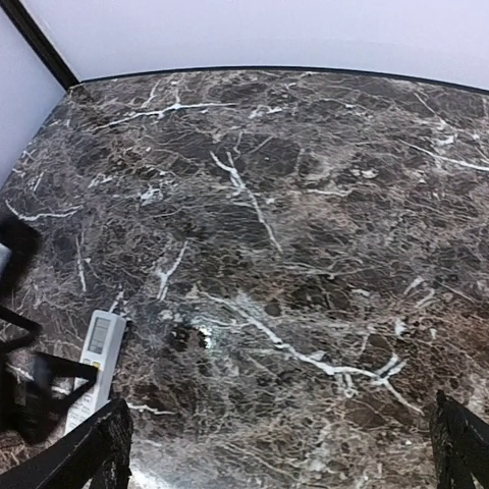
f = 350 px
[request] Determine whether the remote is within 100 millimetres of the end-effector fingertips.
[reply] no
